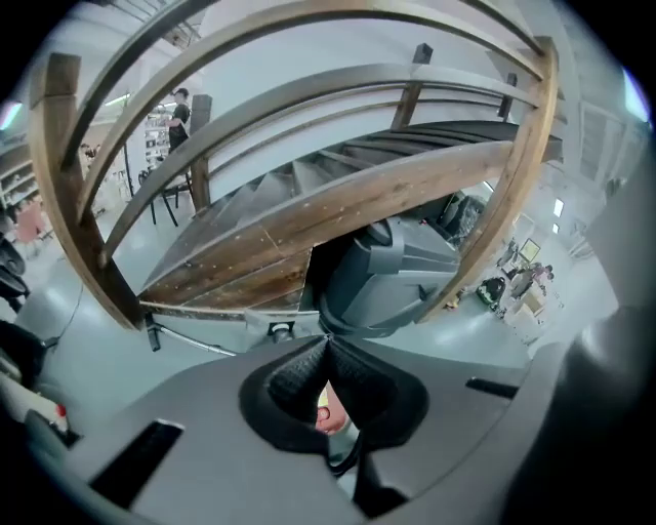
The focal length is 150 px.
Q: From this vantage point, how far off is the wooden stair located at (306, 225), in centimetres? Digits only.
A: 56
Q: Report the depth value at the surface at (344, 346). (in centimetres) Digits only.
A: 9
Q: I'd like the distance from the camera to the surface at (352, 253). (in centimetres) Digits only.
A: 72
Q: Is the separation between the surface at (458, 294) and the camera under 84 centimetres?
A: No.
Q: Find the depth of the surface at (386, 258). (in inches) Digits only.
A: 22
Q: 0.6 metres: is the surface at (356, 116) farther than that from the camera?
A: Yes.
